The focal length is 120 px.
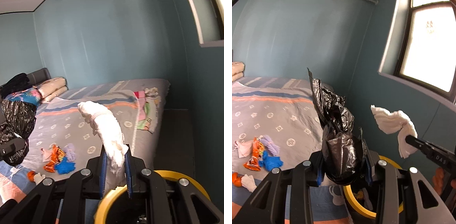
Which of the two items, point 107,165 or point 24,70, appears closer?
point 107,165

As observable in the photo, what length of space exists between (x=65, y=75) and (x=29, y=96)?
0.92 metres

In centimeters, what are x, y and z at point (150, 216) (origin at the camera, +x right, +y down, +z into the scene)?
(1.9, 5.2, 4.4)

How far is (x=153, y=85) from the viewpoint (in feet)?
4.34

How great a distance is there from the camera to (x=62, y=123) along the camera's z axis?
0.89 m

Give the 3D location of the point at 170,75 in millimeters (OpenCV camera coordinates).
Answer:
(763, -481, 1469)

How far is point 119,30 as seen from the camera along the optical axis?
4.800ft

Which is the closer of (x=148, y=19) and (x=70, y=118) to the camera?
(x=70, y=118)

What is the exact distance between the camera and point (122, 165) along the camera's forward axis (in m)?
0.10

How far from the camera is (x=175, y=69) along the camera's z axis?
1.39 metres

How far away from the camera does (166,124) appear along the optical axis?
1.38 metres

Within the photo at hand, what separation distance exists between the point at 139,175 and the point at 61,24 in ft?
8.38

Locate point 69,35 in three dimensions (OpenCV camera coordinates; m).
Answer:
(-0.760, -1.350, 1.802)

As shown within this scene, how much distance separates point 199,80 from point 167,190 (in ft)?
3.37

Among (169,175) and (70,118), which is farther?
(70,118)

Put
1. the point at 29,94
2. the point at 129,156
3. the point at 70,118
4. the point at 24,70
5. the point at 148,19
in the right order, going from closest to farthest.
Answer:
the point at 129,156
the point at 70,118
the point at 148,19
the point at 29,94
the point at 24,70

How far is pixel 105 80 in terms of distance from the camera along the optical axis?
193.7 centimetres

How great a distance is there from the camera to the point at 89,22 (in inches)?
61.44

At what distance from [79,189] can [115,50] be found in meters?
1.82

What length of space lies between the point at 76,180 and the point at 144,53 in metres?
1.70

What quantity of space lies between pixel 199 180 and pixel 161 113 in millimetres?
566

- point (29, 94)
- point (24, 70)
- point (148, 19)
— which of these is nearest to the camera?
point (148, 19)

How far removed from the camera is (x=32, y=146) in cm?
71.7
